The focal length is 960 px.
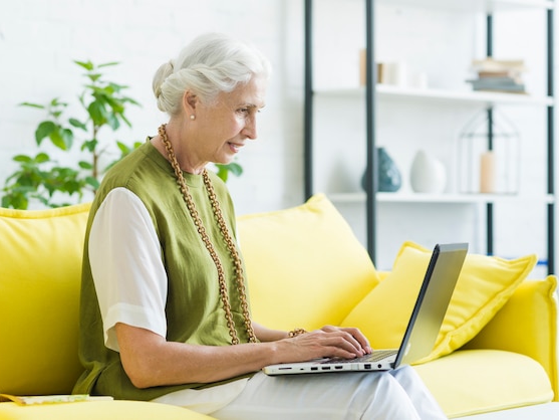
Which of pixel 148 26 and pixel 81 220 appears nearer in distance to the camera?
pixel 81 220

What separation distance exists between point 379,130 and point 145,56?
1107 millimetres

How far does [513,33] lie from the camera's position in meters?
4.36

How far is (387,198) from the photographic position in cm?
359

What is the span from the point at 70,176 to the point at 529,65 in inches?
94.7

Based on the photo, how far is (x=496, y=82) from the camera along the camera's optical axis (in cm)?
393

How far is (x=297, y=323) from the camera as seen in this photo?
8.29ft

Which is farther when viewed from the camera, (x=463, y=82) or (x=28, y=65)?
(x=463, y=82)

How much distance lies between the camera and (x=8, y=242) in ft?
6.85

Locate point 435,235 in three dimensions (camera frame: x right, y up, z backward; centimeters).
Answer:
(67, -11, -413)

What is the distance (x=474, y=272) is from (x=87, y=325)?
114cm

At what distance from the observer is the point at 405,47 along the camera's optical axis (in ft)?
13.2

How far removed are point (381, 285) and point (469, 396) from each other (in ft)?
1.51

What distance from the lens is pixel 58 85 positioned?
10.2 ft

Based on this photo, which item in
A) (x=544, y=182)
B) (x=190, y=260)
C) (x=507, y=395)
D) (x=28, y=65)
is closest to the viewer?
(x=190, y=260)

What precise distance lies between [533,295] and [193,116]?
43.9 inches

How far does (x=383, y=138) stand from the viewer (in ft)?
13.0

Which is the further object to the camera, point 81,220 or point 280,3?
point 280,3

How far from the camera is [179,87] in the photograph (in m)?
2.01

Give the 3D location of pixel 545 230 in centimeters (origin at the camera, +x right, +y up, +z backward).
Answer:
(123, -10, -446)

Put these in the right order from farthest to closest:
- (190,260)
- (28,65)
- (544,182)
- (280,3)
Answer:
(544,182), (280,3), (28,65), (190,260)

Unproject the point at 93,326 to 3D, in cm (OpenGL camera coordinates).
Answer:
(-38, -24, -196)

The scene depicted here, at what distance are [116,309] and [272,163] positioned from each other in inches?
76.7
